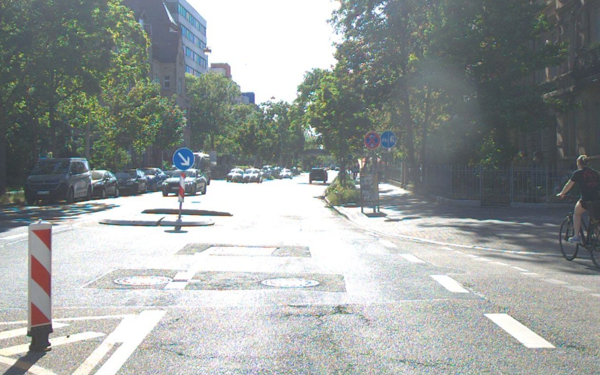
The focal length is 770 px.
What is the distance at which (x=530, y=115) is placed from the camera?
1165 inches

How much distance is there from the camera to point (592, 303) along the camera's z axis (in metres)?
8.71

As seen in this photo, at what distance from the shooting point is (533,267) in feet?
39.8

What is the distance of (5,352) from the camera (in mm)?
6404

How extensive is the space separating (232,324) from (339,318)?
1151 millimetres

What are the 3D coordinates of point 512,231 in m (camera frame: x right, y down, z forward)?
(4.90, 0.96, 17.76)

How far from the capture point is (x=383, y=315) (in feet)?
26.5

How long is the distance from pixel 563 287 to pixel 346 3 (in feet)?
115

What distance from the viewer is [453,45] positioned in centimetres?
3115

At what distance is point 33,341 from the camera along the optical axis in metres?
6.74

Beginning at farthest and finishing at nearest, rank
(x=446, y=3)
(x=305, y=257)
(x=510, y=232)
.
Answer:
(x=446, y=3), (x=510, y=232), (x=305, y=257)

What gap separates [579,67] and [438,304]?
2148 centimetres

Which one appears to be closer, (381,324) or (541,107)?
(381,324)

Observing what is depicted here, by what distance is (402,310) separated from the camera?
8.41 m

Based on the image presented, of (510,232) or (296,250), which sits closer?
(296,250)

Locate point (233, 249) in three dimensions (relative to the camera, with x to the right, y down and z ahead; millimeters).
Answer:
(-1241, 1116, 14527)

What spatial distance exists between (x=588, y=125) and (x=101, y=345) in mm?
27687

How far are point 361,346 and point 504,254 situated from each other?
808 cm

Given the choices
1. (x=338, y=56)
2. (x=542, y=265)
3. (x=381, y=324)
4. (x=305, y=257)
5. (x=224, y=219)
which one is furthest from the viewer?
(x=338, y=56)

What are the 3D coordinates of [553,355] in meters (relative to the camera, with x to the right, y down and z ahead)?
(2.12, 1.34, 6.48)

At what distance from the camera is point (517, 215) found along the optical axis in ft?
72.5

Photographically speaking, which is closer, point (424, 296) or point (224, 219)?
point (424, 296)

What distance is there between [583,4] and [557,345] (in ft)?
88.4
